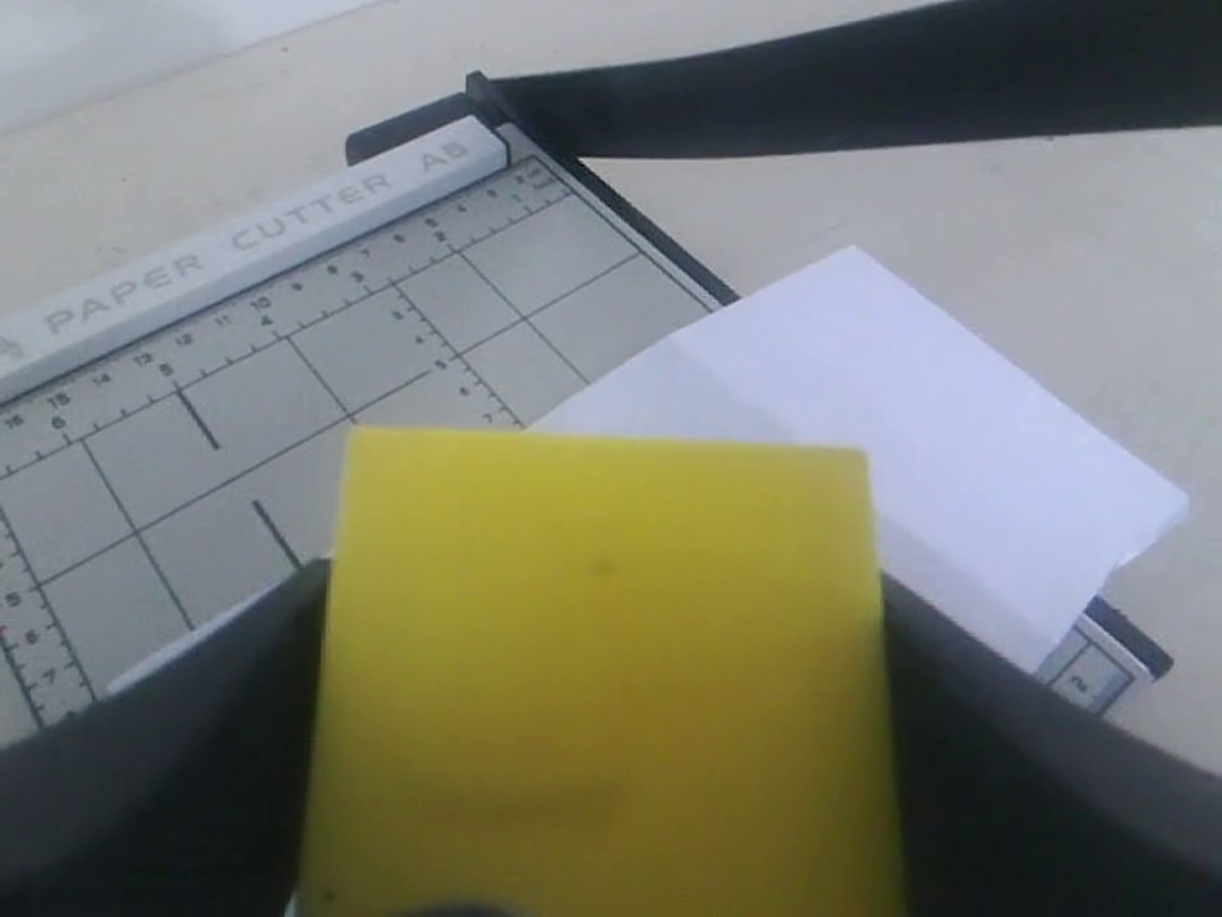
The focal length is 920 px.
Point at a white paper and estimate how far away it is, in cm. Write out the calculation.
Position in the image: (1012, 507)
Edge pixels: (681, 331), (1135, 555)
Apparent size = √((1135 − 681)² + (555 − 331)²) = 506 px
True size ≈ 11.3 cm
Distance = focal length × true size ÷ apparent size = 920 × 11.3 ÷ 506 = 20.5 cm
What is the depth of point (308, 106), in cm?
34.2
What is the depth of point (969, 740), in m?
0.08
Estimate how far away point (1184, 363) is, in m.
0.28
